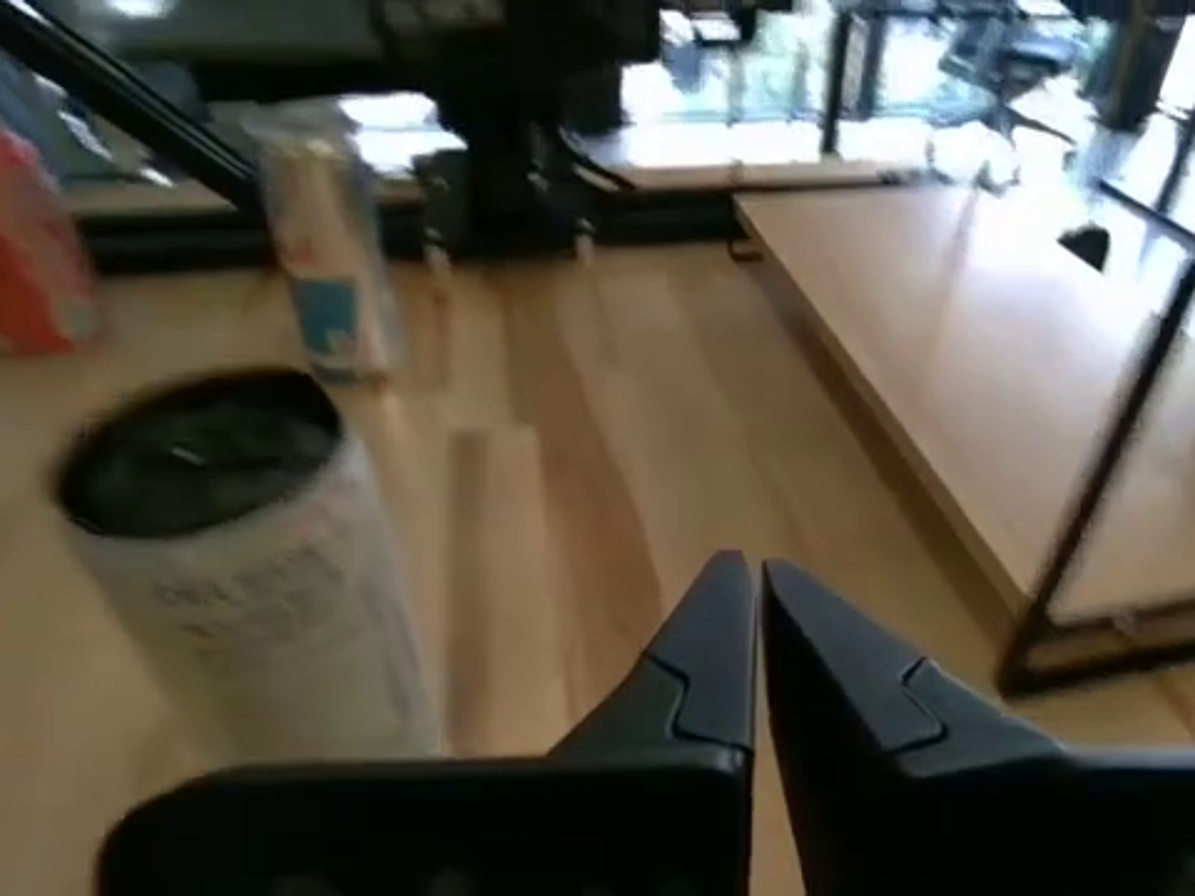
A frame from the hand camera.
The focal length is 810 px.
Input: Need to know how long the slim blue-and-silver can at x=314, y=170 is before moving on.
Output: roughly 13.9 cm
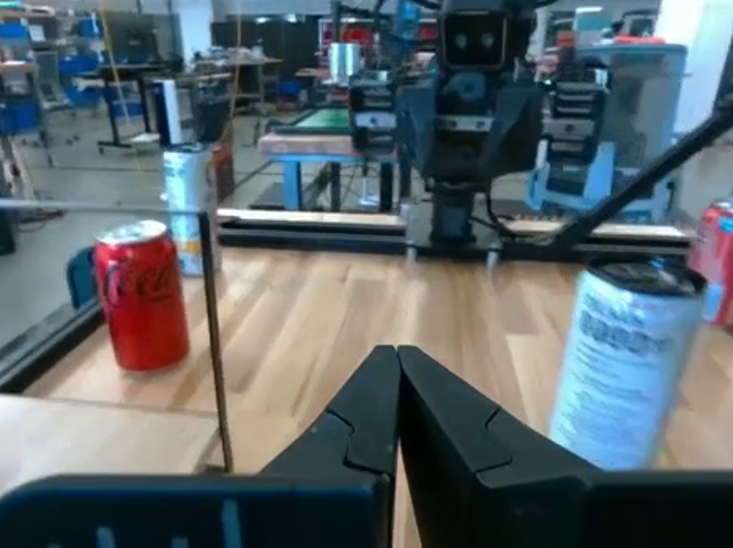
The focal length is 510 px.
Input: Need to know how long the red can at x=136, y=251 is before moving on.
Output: roughly 12.6 cm
